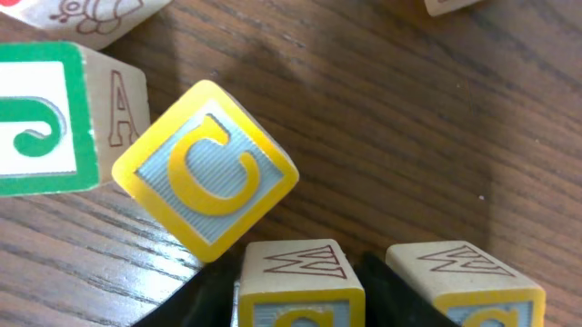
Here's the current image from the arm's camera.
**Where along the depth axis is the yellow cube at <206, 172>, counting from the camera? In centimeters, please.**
6.3

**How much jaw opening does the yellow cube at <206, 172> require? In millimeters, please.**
30

